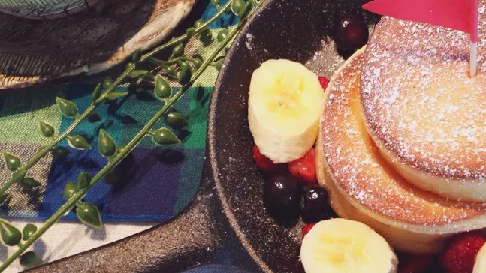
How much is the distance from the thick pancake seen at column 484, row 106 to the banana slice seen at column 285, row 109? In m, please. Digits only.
0.076
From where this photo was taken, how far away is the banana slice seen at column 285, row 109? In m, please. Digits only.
0.336
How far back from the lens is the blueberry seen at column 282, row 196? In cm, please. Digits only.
32.9
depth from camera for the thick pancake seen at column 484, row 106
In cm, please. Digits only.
30.5
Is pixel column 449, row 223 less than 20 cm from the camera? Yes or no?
No.
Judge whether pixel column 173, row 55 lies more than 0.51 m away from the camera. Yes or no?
No.
